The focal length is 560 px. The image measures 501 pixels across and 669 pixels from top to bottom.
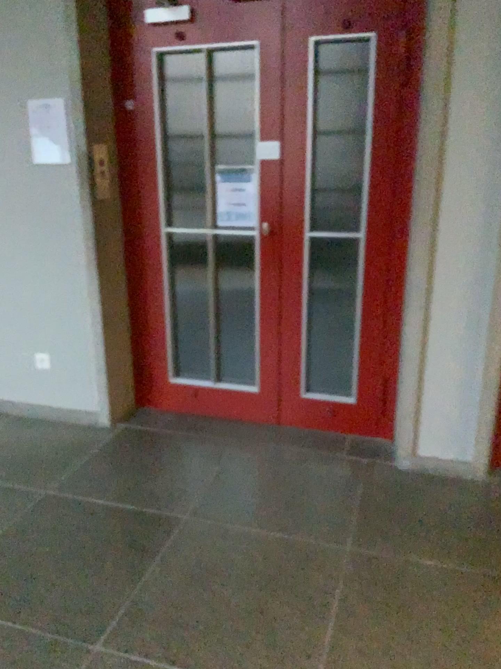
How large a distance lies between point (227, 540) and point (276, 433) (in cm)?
94

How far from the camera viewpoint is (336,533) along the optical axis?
7.34ft

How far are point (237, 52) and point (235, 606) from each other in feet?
7.73

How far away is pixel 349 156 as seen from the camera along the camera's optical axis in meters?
2.66

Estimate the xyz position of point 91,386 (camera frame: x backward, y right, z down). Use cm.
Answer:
(-314, -88, 33)

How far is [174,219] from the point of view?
10.0ft

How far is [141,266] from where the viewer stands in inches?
123

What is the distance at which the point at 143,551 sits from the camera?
213cm

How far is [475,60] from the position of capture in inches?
86.1

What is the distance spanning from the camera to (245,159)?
282cm

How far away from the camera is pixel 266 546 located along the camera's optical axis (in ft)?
7.09

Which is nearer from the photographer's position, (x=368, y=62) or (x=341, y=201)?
(x=368, y=62)

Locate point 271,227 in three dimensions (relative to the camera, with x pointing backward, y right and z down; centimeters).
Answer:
(-285, 11, -50)

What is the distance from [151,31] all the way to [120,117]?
44 centimetres

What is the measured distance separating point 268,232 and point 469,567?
5.67ft

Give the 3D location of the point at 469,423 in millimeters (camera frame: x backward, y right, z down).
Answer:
(-2574, 1006, 439)

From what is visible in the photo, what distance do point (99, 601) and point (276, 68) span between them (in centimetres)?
234

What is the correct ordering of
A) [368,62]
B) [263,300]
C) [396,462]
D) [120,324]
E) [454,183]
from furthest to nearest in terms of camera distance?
1. [120,324]
2. [263,300]
3. [396,462]
4. [368,62]
5. [454,183]

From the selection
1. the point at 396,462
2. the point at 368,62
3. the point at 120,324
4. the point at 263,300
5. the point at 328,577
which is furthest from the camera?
the point at 120,324

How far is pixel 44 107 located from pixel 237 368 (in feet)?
5.73

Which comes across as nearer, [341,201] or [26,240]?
[341,201]

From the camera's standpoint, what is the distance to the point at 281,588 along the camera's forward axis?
6.39 feet
